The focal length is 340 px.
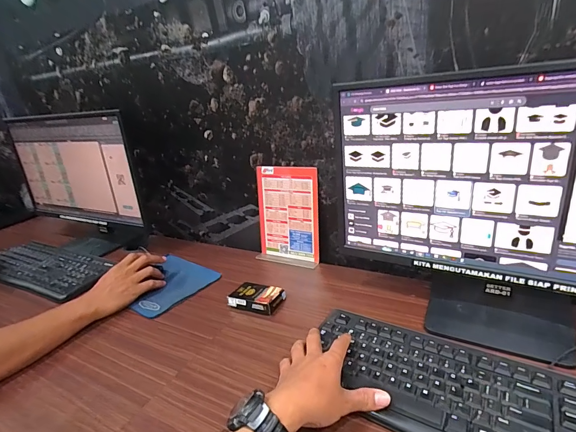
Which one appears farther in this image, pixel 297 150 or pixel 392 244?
pixel 297 150

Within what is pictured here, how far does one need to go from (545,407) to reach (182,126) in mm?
844

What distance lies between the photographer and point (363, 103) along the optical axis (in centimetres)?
51.5

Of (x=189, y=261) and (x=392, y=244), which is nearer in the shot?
(x=392, y=244)

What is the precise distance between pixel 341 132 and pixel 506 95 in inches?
8.87

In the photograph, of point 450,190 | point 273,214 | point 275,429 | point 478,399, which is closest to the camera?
point 275,429

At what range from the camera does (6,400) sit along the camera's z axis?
0.492 m

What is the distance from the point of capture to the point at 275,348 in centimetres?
52.9

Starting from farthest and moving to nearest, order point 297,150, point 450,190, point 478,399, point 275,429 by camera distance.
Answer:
point 297,150
point 450,190
point 478,399
point 275,429

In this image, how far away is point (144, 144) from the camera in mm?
963

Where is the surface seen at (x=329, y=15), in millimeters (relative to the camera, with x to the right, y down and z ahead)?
(73, -347, 590)

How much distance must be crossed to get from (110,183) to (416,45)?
29.45 inches

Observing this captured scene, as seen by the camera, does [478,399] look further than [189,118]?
No

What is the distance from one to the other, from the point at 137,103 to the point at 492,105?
0.820 meters

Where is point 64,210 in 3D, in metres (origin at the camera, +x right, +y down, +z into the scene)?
(-0.681, -0.017, 1.035)

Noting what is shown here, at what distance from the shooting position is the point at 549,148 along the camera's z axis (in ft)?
1.359

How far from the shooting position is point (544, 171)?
42.5 cm

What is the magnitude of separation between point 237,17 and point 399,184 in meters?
0.466

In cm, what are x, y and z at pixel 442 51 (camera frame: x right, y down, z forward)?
(23.9, -25.6, 52.7)

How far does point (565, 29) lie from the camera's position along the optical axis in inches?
17.86

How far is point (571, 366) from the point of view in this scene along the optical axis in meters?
0.434

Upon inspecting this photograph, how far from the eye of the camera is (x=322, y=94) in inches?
25.39

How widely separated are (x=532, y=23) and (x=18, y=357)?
897 millimetres
